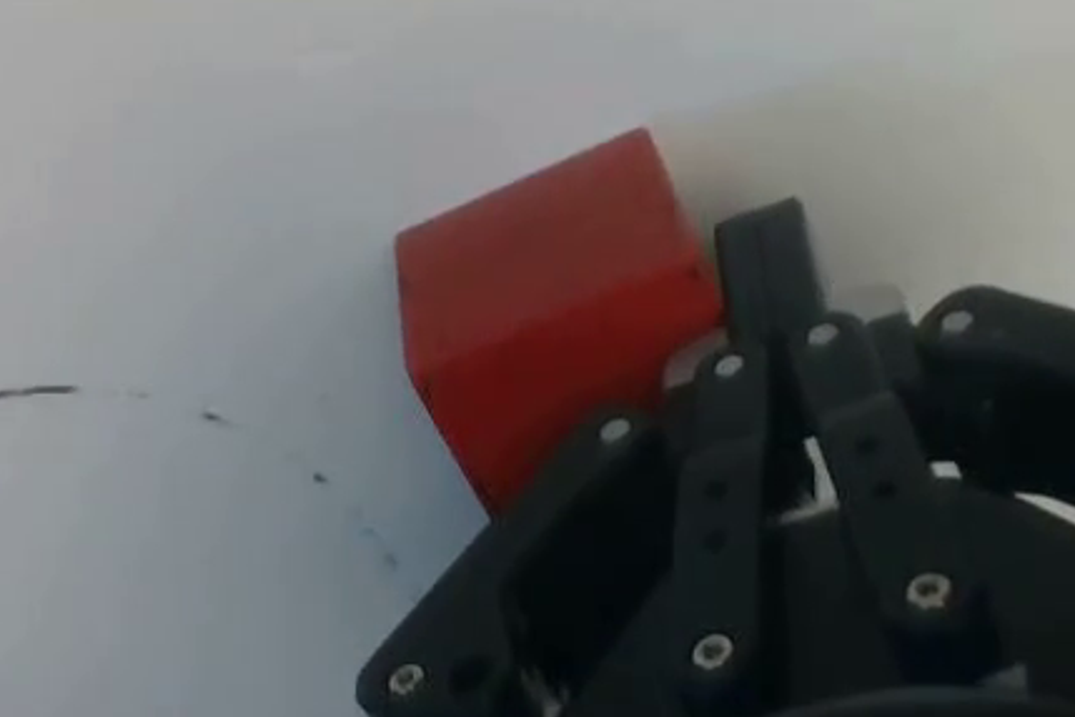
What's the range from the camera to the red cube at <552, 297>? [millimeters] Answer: About 229 mm.
